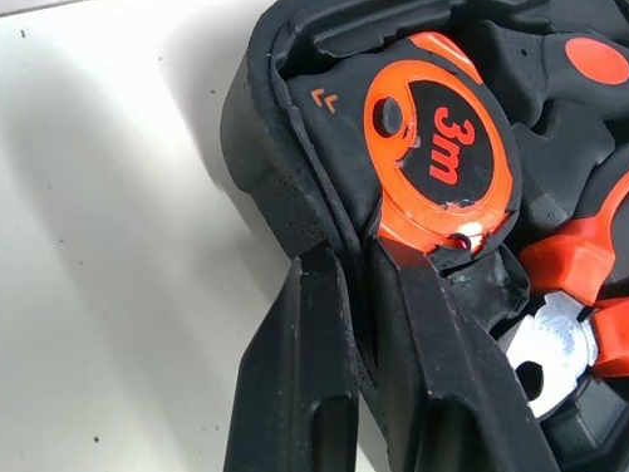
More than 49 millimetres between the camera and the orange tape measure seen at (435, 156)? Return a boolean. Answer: True
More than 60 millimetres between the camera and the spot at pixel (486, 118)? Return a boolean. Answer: True
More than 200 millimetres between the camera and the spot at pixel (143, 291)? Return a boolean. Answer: False
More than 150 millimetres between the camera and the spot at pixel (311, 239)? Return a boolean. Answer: False
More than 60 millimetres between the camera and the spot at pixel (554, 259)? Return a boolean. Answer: True
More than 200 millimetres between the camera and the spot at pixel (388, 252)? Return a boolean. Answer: False
